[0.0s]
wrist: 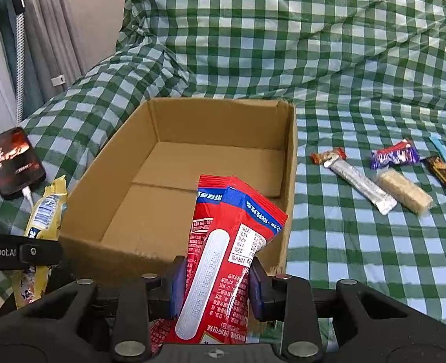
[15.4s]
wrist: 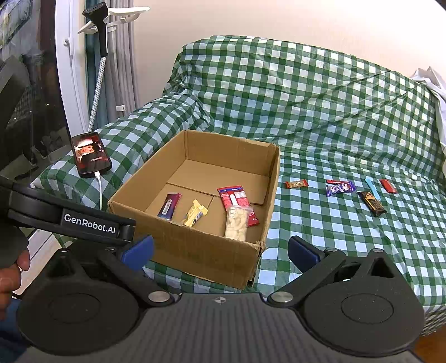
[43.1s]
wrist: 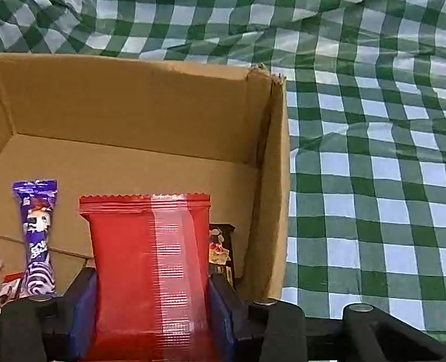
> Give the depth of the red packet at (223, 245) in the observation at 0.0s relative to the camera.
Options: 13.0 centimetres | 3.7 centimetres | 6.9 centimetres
13.0 centimetres
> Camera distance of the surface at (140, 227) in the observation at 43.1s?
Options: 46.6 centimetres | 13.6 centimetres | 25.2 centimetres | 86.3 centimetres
13.6 centimetres
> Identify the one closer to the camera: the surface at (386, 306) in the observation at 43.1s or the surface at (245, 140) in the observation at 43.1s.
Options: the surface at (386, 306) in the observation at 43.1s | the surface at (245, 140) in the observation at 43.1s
the surface at (386, 306) in the observation at 43.1s
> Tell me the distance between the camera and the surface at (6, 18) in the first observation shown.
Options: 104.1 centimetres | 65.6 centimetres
65.6 centimetres
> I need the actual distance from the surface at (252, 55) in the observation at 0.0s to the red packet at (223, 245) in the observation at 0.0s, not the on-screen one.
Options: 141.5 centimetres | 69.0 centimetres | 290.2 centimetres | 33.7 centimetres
69.0 centimetres
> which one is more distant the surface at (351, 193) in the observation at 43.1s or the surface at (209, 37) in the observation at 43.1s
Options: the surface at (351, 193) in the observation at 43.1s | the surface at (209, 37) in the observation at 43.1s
the surface at (209, 37) in the observation at 43.1s
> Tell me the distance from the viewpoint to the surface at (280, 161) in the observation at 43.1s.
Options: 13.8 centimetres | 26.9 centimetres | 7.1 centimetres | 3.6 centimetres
26.9 centimetres
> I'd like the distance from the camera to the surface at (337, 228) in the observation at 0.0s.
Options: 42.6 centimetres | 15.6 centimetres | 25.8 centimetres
42.6 centimetres
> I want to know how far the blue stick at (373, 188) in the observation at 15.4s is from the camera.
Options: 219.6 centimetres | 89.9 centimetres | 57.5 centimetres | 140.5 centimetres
57.5 centimetres
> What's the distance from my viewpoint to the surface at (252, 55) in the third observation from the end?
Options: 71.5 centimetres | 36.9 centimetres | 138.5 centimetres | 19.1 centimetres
71.5 centimetres
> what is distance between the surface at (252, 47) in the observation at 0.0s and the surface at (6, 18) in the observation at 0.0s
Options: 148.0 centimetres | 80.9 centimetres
80.9 centimetres
